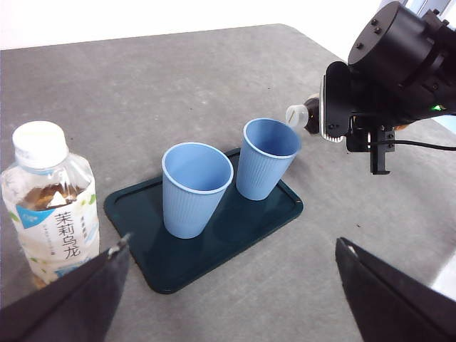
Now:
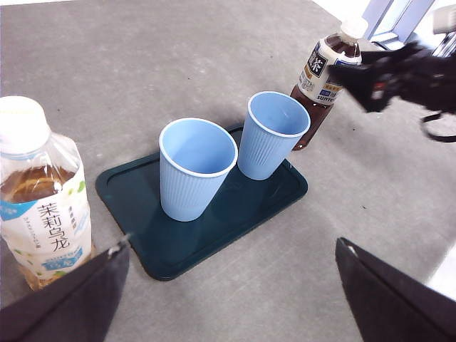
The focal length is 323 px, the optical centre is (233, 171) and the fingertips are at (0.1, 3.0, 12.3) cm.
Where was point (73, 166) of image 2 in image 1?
[86, 180]
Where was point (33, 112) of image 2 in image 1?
[54, 133]
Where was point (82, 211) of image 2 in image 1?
[92, 222]
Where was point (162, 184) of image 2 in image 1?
[164, 202]
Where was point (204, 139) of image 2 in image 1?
[203, 160]
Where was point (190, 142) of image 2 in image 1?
[190, 163]
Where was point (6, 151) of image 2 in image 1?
[30, 165]
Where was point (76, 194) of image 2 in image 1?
[87, 205]
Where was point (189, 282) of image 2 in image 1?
[189, 295]
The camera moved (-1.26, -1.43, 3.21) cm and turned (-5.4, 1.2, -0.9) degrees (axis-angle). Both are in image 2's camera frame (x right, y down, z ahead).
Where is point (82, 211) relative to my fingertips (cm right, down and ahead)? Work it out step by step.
In image 1: (92, 222)
Lens distortion: small
Without the rotation = (92, 222) rotated by (5.4, -1.2, 0.9) degrees = (85, 189)
Shift in y = 189 - 211 = -22 px
Pixels from centre = 189 - 171 = 18 px
Depth = (focal length * move down - pixels from centre * move ahead) / shift = (323 * (-1.43) - 18 * 3.21) / (-22) = (-461.89 - 57.78) / (-22) = -519.67 / (-22) = 23.6 cm
Right of the camera = (x - centre x) * depth / focal length = (82 - 233) * 23.6 / 323 = -11.0 cm
Down from the camera = (y - centre y) * depth / focal length = (211 - 171) * 23.6 / 323 = 2.9 cm
Offset = (right, down, depth) - fingertips = (-11.0, 2.9, 23.6) - (0.1, 3.0, 12.3) = (-11.1, -0.1, 11.3) cm
Is that point where the fingertips would close? no
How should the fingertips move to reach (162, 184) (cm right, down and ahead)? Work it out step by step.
In image 1: (164, 202)
Lens distortion: small, but the point shifts too little to triangulate reliably
Estimated depth ~ 36.1 cm
Right of the camera = (x - centre x) * depth / focal length = (162 - 233) * 36.1 / 323 = -7.9 cm
Down from the camera = (y - centre y) * depth / focal length = (184 - 171) * 36.1 / 323 = 1.5 cm
Offset = (right, down, depth) - fingertips = (-7.9, 1.5, 36.1) - (0.1, 3.0, 12.3) = (-8.0, -1.5, 23.8) cm
Is that point where the fingertips would close? no
